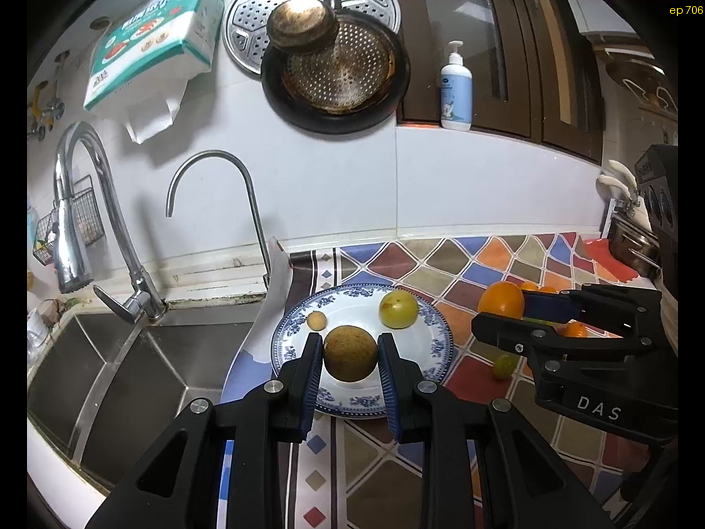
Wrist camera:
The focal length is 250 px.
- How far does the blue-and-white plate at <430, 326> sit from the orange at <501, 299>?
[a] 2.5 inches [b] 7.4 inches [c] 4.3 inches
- b
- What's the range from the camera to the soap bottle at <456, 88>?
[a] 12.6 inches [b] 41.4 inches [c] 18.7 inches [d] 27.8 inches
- a
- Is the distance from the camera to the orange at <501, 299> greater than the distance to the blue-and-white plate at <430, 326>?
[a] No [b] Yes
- a
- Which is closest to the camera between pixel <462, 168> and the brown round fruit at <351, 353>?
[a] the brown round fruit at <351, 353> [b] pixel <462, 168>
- a
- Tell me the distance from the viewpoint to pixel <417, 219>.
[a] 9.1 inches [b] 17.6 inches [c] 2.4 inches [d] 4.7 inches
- b
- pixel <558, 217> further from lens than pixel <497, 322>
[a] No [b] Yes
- b
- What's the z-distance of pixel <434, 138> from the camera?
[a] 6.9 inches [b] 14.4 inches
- b
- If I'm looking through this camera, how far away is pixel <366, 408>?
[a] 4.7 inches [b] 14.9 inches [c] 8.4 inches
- c
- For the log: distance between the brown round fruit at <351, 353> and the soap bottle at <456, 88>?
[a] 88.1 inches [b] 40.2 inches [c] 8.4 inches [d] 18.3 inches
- d
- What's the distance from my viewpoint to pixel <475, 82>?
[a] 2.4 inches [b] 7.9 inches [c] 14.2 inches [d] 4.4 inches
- c
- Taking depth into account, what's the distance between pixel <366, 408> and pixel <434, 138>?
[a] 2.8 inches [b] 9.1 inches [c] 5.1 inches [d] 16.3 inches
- d
